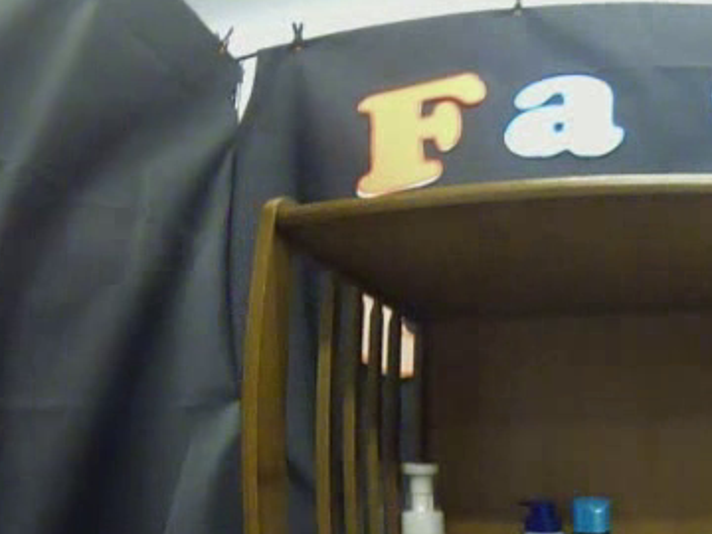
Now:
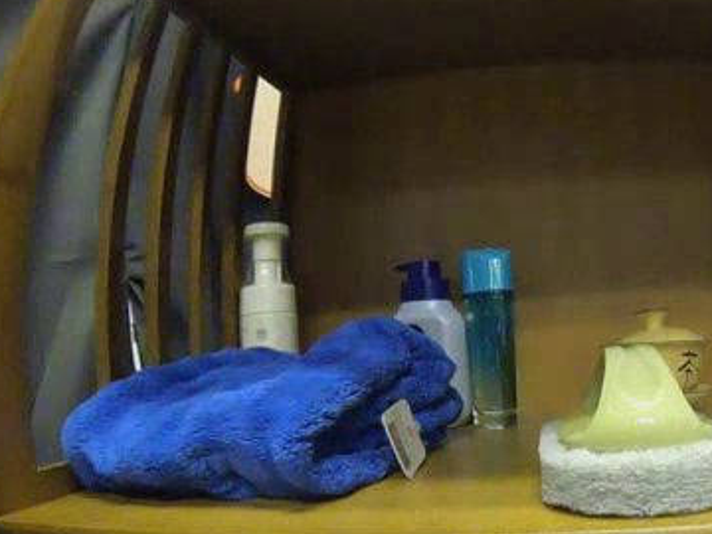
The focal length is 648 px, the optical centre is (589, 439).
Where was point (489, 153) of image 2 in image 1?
[589, 395]
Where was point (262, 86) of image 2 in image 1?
[401, 322]
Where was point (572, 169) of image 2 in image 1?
[654, 411]
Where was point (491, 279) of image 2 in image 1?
[595, 523]
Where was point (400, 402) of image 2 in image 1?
out of view
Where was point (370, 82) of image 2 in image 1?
[490, 320]
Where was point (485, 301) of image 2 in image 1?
out of view
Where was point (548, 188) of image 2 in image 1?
[635, 428]
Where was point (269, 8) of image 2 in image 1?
[417, 279]
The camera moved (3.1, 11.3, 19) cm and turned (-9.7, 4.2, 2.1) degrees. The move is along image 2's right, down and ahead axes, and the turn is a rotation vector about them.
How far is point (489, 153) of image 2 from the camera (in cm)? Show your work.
Same point in image 1: (589, 395)
Lens distortion: too large to triangulate
Estimated depth ≈ 51.9 cm
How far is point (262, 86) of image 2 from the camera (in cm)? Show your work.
Same point in image 1: (401, 322)
Lens distortion: too large to triangulate
Estimated depth ≈ 42.9 cm
